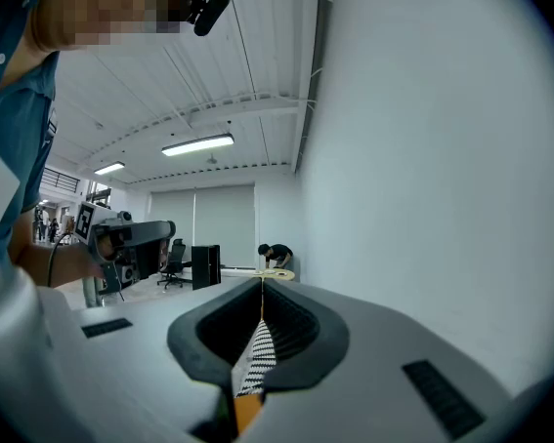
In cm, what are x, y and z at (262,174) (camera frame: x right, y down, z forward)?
(-35.4, -116.8, 348.7)

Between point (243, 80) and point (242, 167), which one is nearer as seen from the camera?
point (243, 80)

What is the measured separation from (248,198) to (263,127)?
1.892 m

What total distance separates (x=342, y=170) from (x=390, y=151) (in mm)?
569

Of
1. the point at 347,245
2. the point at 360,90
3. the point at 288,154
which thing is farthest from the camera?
the point at 288,154

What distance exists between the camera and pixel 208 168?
11.005 ft

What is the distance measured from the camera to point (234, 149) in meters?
2.640

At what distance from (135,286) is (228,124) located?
13.609 ft

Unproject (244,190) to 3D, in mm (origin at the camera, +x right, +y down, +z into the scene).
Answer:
(-824, -787, 3647)

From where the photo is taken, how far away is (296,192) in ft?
11.221

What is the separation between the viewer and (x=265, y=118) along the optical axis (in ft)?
6.085

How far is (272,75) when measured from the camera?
1.149m

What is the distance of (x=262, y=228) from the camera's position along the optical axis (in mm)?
3416

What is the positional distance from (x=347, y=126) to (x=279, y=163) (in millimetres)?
2686

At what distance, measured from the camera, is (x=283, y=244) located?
3.336 m

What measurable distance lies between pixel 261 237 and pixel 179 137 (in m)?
2.659

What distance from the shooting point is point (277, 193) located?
3460 mm

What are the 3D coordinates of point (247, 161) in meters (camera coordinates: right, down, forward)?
(-0.671, -1.392, 3.185)

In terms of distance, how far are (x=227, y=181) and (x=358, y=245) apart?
3382mm

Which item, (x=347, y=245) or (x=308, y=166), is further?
(x=308, y=166)

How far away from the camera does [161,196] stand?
3763 millimetres

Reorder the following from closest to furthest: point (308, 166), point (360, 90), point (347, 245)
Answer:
1. point (360, 90)
2. point (347, 245)
3. point (308, 166)

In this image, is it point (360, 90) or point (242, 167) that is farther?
point (242, 167)
